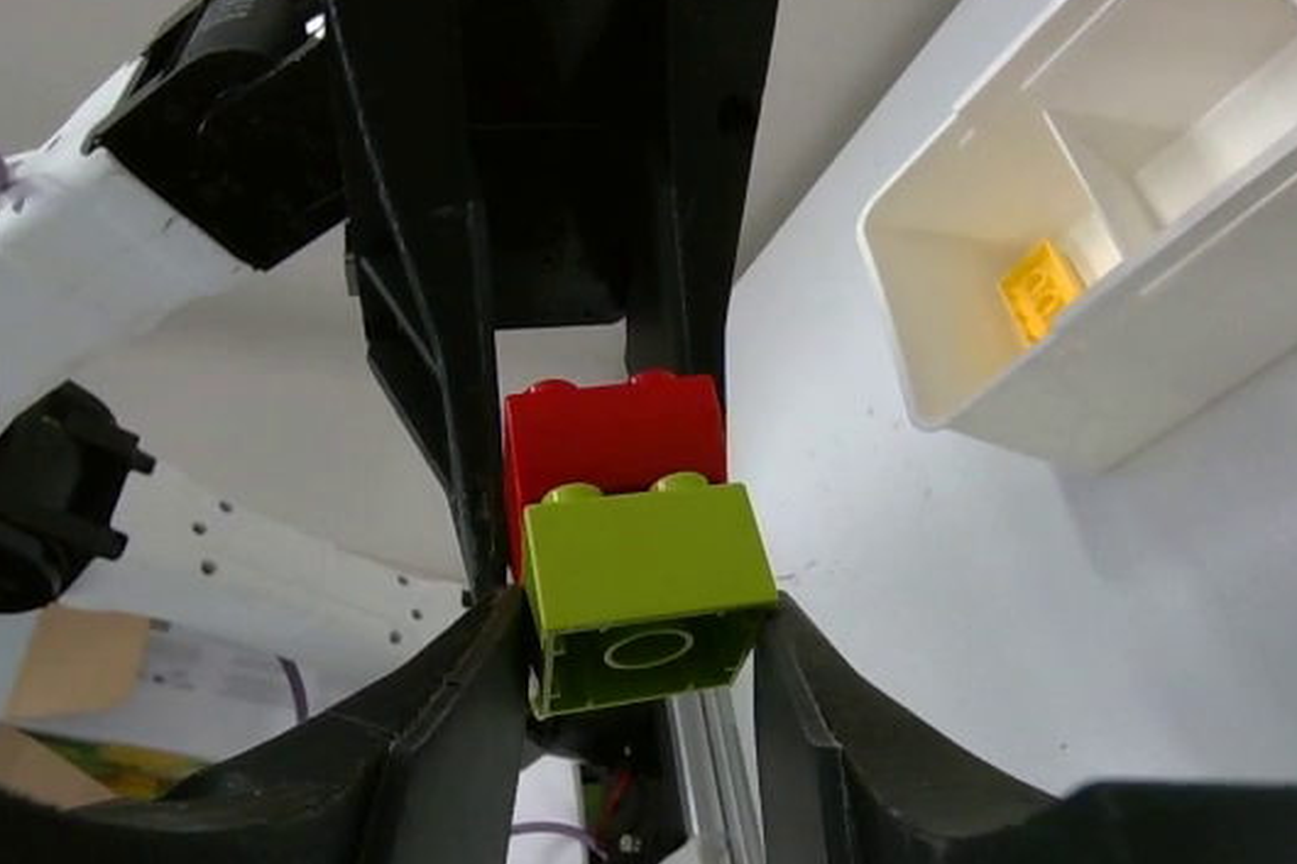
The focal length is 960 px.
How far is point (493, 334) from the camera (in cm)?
16.4
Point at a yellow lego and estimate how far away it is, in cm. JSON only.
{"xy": [1041, 285], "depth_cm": 44.7}
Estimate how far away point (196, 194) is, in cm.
27.0
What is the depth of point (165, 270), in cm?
29.7
